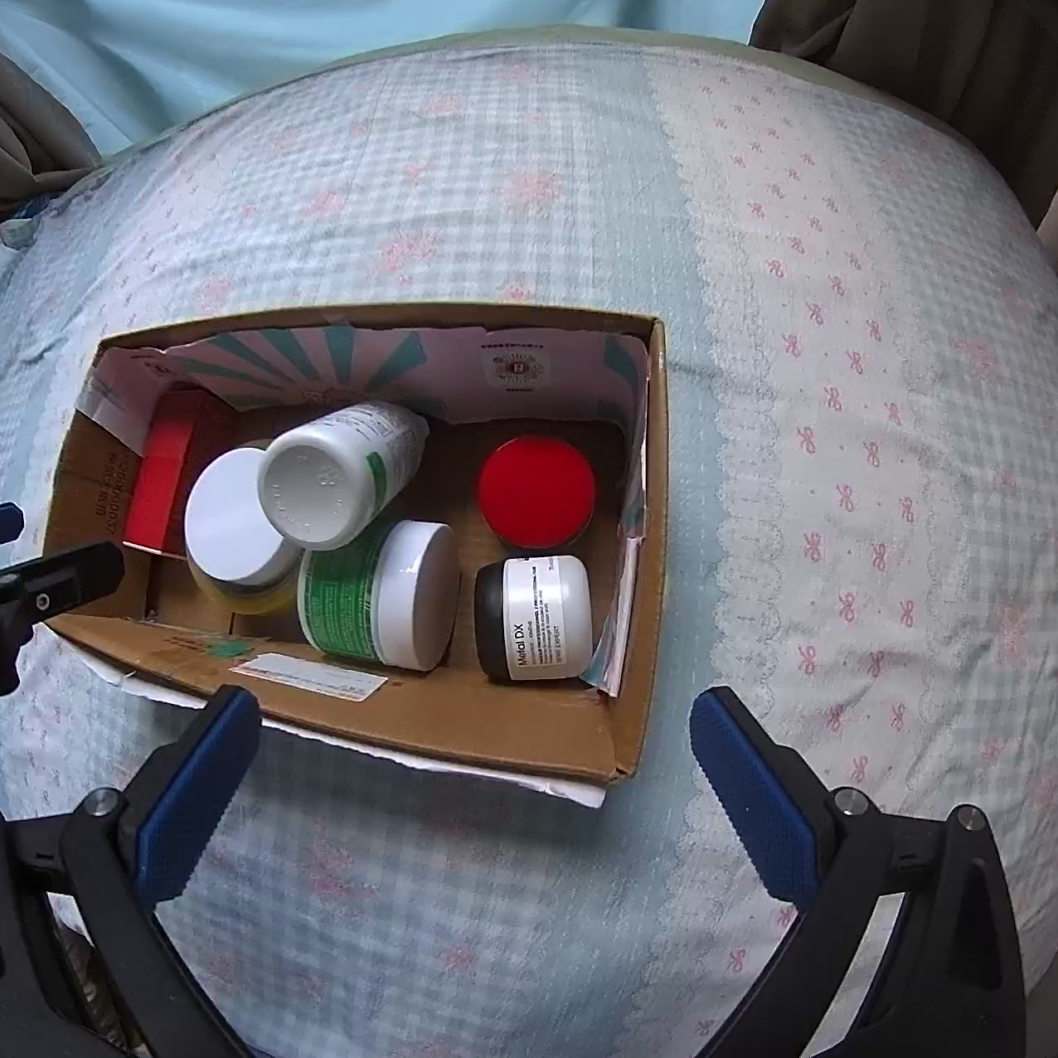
1. Where in the image can you see a white-lidded jar? Format: JSON
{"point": [235, 520]}
